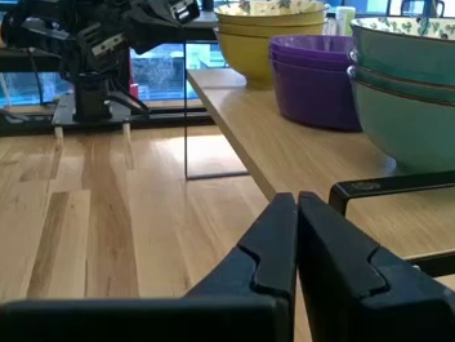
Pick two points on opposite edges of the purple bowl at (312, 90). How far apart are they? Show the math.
Real span ≈ 4.6 cm
Edges: (310, 125), (319, 69)
Apparent span = √((319 - 310)² + (125 - 69)²) = 57 px
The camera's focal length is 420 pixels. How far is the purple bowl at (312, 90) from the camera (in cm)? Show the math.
Distance = focal length · real span / apparent span = 420 · 4.6 / 57 = 33.9 cm
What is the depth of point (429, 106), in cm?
19.8
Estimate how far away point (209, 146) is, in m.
0.67
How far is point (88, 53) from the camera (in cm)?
57.1
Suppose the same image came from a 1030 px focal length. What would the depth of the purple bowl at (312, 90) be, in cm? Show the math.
Distance = focal length · real span / apparent span = 1030 · 4.6 / 57 = 83.1 cm
